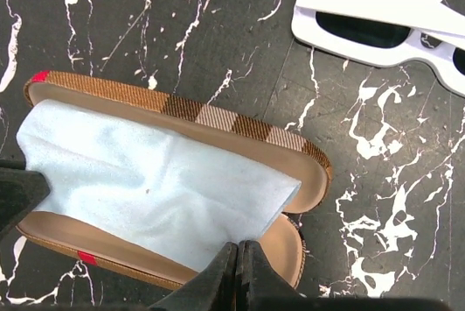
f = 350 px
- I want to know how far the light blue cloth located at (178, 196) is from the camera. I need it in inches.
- The light blue cloth located at (178, 196) sits about 6.4 in away.
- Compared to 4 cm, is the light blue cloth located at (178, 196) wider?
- Yes.
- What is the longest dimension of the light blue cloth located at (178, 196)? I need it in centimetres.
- 11.8 cm or so.
